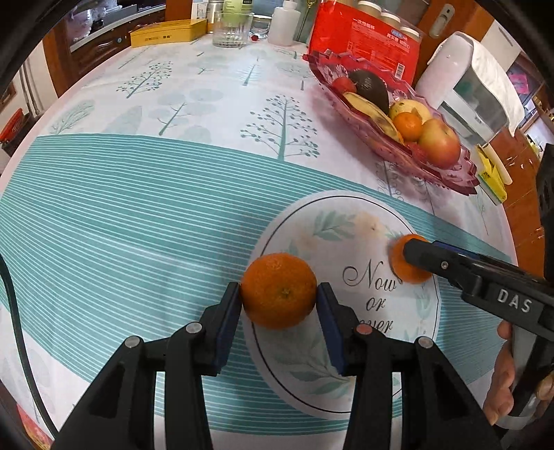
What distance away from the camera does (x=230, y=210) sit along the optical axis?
16.3 centimetres

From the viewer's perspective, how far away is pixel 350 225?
0.18 meters

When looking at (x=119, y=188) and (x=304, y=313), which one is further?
(x=119, y=188)

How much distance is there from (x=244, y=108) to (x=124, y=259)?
204 millimetres

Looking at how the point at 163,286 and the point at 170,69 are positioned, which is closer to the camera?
the point at 163,286

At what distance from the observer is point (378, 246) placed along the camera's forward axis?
7.08 inches

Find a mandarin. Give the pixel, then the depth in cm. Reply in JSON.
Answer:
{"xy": [279, 290], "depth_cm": 10.6}

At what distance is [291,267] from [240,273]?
1.85 inches

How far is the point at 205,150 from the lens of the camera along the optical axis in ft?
0.59

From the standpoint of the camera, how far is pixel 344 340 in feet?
0.23

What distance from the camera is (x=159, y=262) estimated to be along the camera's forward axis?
0.14 m

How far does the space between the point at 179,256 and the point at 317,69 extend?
21.5 cm

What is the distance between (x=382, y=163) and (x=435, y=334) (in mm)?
209

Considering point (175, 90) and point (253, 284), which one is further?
point (175, 90)

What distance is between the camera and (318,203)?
0.601ft

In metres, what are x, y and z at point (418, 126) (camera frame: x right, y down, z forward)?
(0.178, -0.135, 0.196)

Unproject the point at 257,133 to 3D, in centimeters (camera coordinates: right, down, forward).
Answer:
(-1.9, -10.4, 20.3)

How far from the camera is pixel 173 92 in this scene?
21.1 cm

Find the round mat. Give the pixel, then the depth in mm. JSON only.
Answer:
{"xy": [346, 225], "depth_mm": 181}
